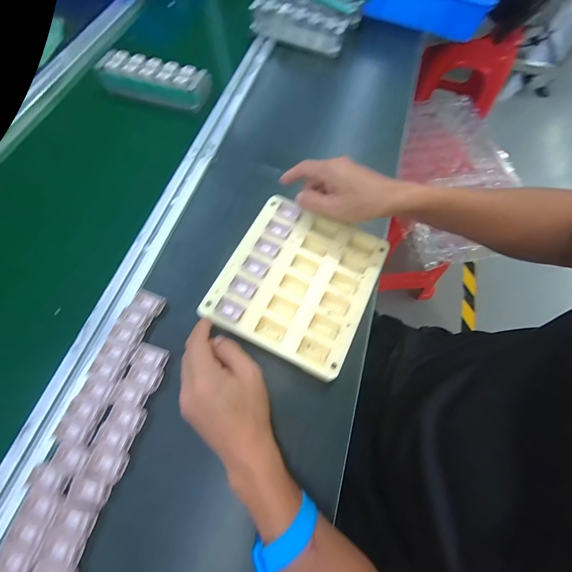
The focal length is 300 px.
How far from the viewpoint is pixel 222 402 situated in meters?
0.263

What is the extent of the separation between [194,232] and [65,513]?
13.25 inches

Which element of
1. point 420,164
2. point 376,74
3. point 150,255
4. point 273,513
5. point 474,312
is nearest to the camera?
point 273,513

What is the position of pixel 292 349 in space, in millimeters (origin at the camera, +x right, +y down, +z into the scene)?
(7, 72, 337)

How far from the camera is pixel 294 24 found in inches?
23.37

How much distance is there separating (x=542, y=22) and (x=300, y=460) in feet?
9.315

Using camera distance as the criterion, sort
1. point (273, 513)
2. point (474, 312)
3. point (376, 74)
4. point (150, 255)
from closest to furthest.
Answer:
point (273, 513) → point (150, 255) → point (376, 74) → point (474, 312)

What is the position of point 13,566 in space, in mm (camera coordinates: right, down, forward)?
(-241, 248, 262)

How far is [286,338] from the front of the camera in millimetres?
343

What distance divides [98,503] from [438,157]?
0.979 meters

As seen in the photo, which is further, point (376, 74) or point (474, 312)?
point (474, 312)

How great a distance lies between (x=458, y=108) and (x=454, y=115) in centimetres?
2.9

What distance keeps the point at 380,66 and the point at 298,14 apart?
0.673 ft

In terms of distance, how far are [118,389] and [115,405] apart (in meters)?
0.017

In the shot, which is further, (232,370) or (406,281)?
(406,281)

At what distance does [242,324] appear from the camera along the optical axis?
1.137 feet

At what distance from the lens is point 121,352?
1.127 feet

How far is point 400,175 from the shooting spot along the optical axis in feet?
2.677

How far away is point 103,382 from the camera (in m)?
0.329

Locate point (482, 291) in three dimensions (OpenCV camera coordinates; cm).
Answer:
(77.3, 2.0, 116.9)

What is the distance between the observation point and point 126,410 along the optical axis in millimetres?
319

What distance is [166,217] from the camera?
0.435 metres

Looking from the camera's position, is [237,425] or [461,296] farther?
[461,296]
